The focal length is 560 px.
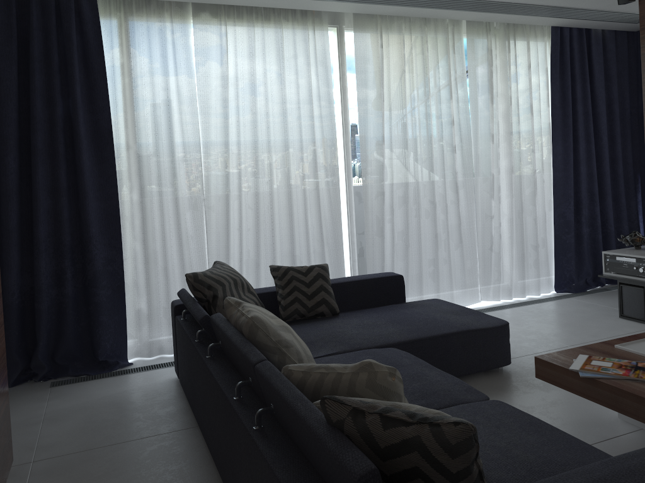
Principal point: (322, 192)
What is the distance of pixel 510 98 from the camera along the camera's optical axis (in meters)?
5.10

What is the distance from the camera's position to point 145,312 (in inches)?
157

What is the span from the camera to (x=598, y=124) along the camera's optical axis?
18.1ft

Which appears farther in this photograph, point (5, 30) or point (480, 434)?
point (5, 30)

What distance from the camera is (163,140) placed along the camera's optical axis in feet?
13.3

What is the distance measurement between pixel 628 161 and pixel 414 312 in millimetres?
3461

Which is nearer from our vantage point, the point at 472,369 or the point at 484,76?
the point at 472,369

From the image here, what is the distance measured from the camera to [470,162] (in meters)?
4.98

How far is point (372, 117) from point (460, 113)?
871 mm

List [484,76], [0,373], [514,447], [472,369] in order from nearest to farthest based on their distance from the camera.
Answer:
1. [514,447]
2. [0,373]
3. [472,369]
4. [484,76]

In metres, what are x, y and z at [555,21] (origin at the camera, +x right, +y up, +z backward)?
(2.13, 1.57, -5.09)

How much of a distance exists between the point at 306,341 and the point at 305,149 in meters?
1.82

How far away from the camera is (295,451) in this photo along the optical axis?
5.23 ft

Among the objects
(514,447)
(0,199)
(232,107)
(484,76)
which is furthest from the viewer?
(484,76)

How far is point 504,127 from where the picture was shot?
16.9 ft

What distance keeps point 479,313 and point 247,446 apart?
2240 millimetres

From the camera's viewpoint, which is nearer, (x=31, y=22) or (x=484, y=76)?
(x=31, y=22)

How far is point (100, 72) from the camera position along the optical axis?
12.5 feet

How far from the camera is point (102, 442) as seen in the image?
2.71 meters

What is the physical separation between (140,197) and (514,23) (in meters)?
3.70

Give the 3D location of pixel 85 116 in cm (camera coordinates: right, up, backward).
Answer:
(-162, 52, -380)

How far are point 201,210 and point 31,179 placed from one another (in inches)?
45.3

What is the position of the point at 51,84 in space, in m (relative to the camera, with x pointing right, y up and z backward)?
(-1.80, 0.71, -3.69)
